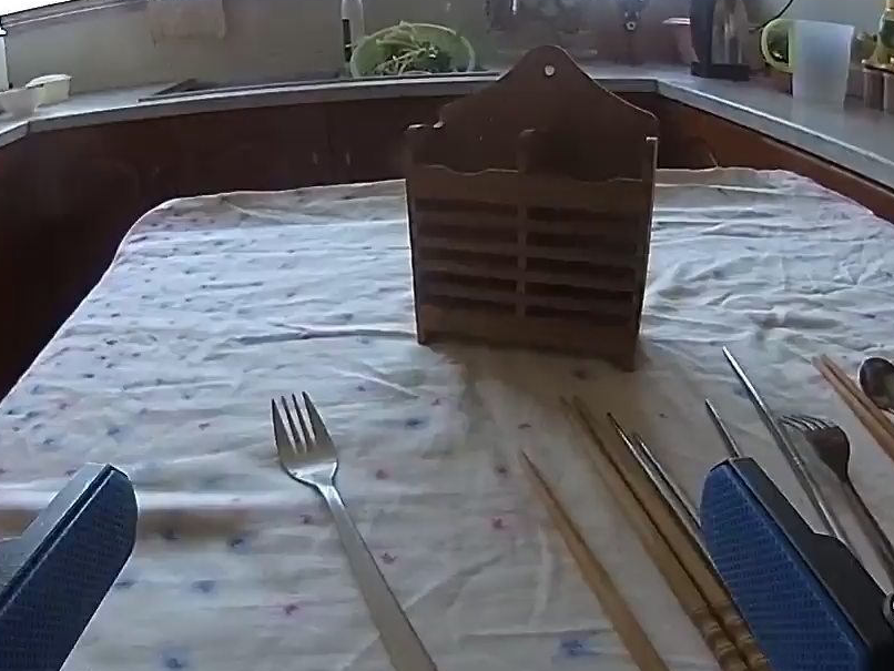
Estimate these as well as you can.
[request] If the wooden chopstick seen at (653, 668)'s image x-coordinate (increasing rightward) were mistakenly reported using the spoon seen at (881, 383)'s, would the value be too large or too small?
[reply] too large
[request] If a grayscale depth render shows close things white and distant things black, which would be blacker, the spoon seen at (881, 383) or the wooden chopstick seen at (653, 668)?
[reply] the spoon
[request] Discarding the one that sits lower in the picture, which of the spoon seen at (881, 383) or the wooden chopstick seen at (653, 668) is kept?
[reply] the spoon
[request] Would a robot that believes the spoon seen at (881, 383) is further left than the fork seen at (302, 438) in this view be mistaken?
[reply] yes
[request] Would a gripper starting at the right edge of the image have less or more risk of hitting the fork seen at (302, 438) than one at the left edge?
[reply] less
